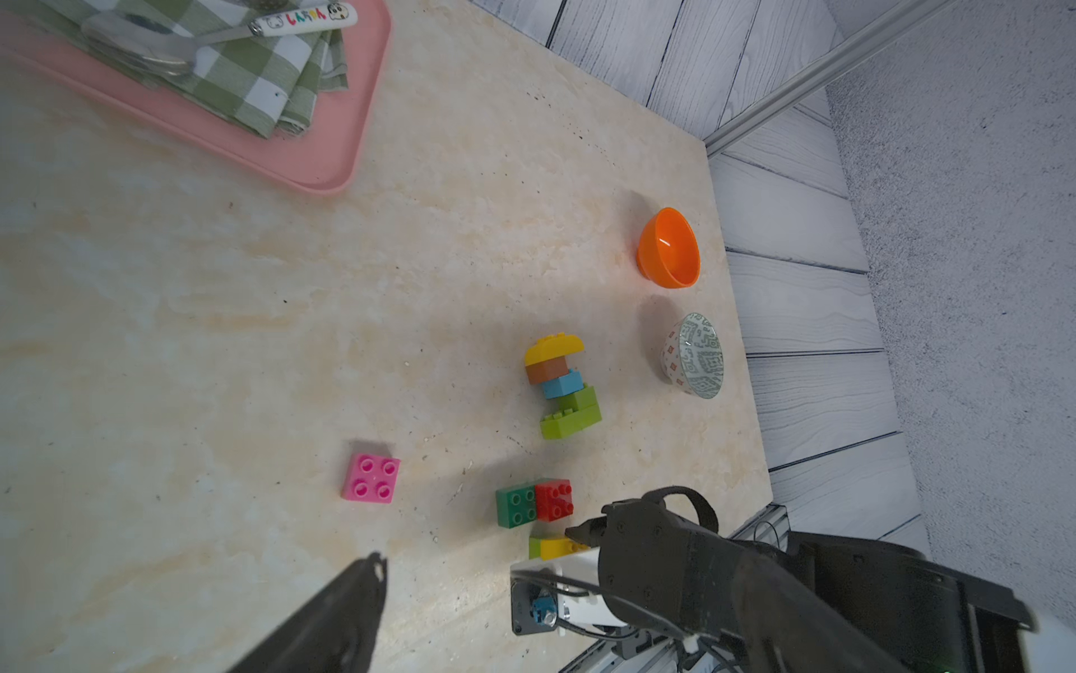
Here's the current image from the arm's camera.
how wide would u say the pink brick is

3.5 cm

